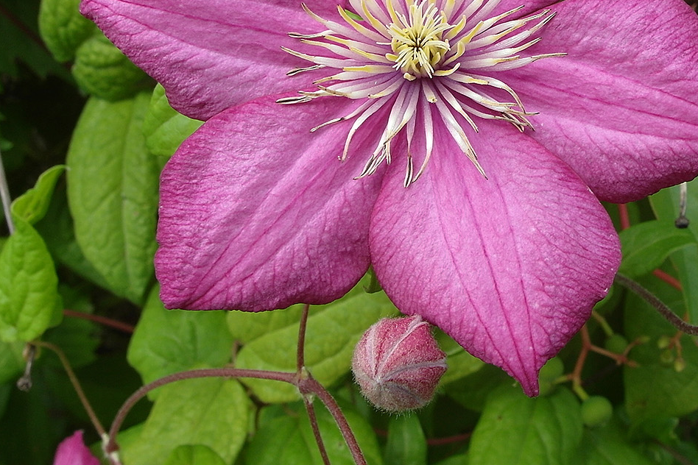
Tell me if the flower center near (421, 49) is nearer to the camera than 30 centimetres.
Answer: Yes
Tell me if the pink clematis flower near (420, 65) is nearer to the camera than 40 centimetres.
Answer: Yes
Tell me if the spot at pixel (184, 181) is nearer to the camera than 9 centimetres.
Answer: No
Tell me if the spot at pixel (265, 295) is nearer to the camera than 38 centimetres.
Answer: Yes
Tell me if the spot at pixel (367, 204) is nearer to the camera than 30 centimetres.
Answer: Yes
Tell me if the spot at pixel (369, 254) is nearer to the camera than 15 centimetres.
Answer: No
